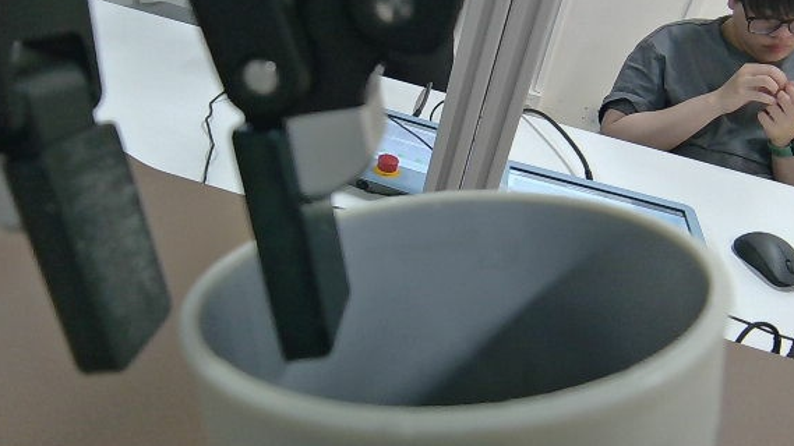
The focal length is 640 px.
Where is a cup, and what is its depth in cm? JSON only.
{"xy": [523, 368], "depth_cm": 14.2}
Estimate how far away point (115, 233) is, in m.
0.109
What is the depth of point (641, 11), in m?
2.275
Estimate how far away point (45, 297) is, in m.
0.469
